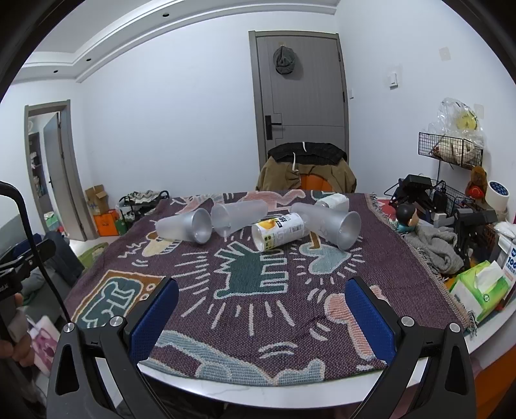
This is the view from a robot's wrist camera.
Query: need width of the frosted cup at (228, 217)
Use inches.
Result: Around 2.8 in.
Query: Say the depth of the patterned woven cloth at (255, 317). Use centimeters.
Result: Around 27.4 cm.
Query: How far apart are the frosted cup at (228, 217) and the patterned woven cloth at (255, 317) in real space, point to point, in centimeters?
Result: Around 26.2 cm.
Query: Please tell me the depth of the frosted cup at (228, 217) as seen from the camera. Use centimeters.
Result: Around 47.4 cm.
